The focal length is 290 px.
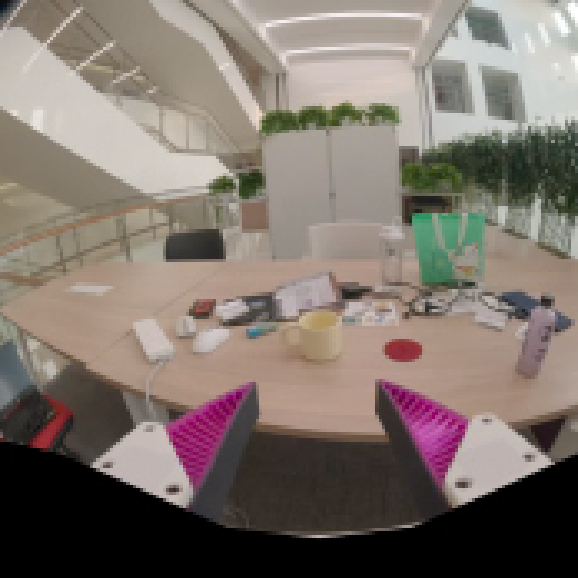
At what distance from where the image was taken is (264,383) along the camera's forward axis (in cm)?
57.7

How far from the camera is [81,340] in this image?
0.781m

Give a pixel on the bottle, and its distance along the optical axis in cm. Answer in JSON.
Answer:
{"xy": [539, 337], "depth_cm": 39.8}

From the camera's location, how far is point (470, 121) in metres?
4.713

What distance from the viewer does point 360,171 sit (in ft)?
9.995

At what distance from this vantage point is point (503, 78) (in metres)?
3.551

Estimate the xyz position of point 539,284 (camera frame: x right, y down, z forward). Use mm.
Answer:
(984, -4, 826)

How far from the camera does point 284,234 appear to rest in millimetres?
3521

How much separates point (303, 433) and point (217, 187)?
3.620 meters

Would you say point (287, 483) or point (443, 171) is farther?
point (443, 171)

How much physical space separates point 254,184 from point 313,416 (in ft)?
11.588

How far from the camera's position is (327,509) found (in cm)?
104.1

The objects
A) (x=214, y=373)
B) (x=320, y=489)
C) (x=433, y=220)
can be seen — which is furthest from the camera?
(x=320, y=489)

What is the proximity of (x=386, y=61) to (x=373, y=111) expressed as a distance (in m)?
4.894

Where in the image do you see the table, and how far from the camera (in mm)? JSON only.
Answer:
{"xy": [446, 353], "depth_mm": 581}

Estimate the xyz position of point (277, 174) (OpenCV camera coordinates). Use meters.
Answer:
(-0.161, -1.358, 3.274)

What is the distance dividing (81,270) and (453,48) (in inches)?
316.94

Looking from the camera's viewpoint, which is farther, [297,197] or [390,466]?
[297,197]

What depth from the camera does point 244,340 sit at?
2.476ft
